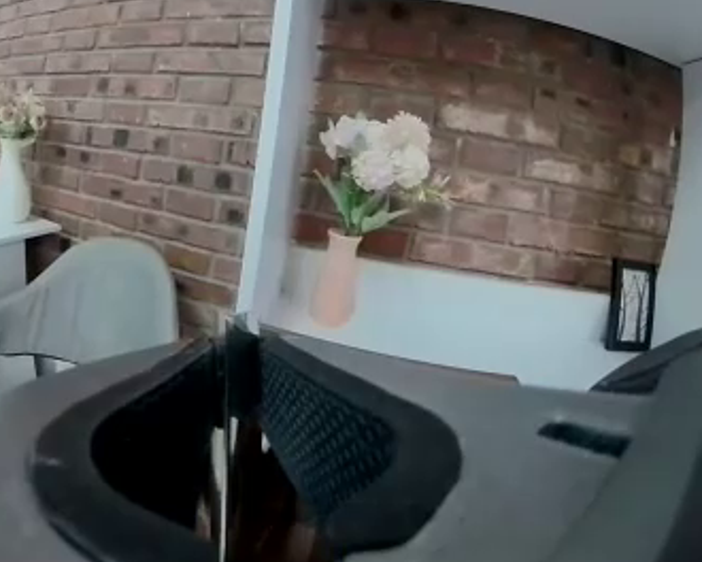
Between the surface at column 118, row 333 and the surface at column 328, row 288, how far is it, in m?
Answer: 0.408
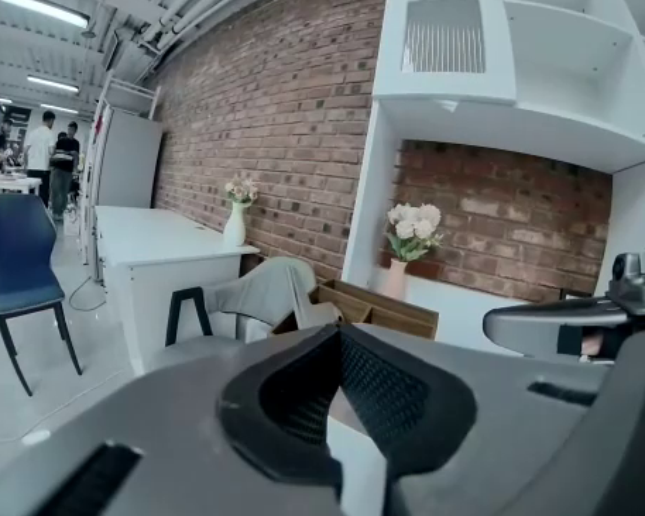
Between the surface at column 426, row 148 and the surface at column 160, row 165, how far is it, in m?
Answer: 2.297
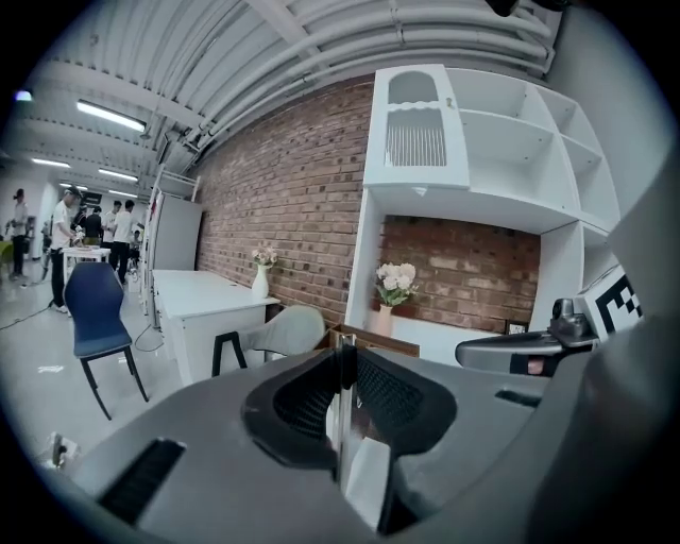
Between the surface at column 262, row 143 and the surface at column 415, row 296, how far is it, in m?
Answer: 1.766
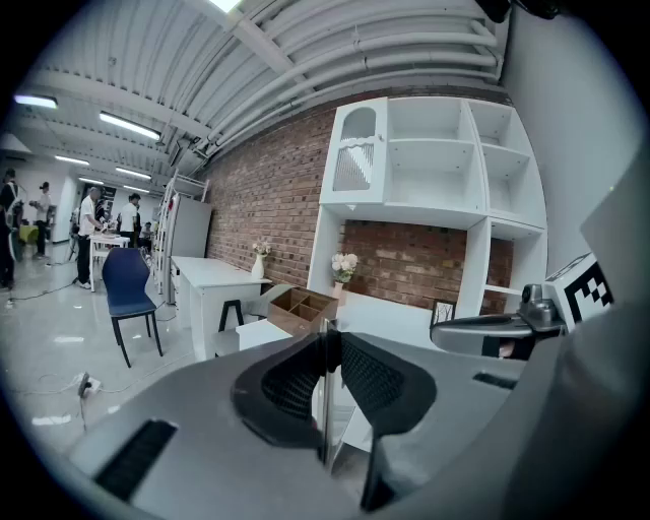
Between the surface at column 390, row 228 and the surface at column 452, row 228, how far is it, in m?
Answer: 0.338
